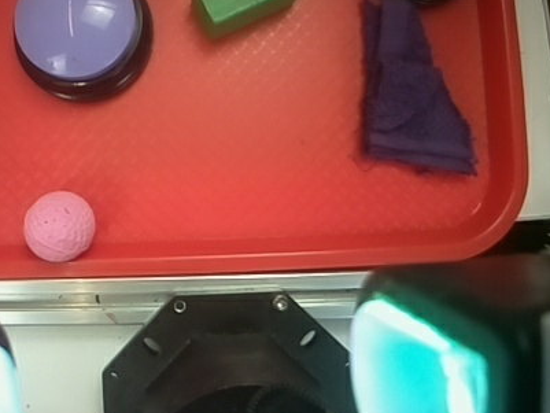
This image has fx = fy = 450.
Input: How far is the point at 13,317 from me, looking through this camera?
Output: That's 10.8 inches.
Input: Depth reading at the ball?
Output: It's about 9.9 inches away.
